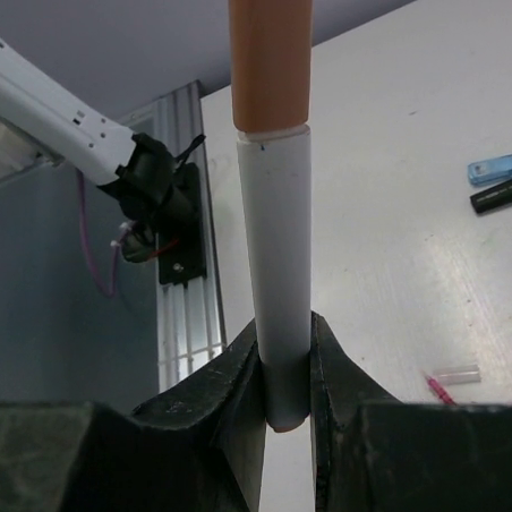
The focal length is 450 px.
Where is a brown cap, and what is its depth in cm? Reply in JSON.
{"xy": [270, 57], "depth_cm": 6.9}
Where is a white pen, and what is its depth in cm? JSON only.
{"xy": [274, 250], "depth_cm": 9.3}
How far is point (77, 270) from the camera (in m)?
0.69
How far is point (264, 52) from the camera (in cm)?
6.8
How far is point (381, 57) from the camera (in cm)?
66.5
